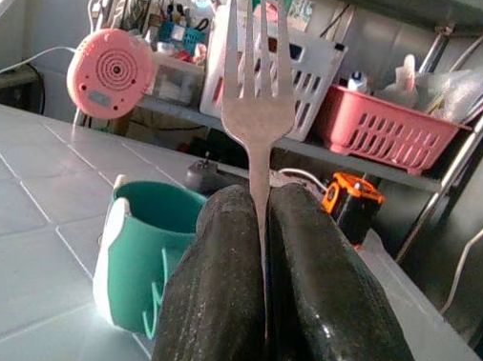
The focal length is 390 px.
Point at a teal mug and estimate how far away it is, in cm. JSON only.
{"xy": [145, 231], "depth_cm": 23.6}
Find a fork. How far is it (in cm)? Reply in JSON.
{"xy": [260, 117], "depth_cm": 11.8}
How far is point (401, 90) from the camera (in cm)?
83.3
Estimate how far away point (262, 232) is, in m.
0.092
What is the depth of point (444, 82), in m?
0.802
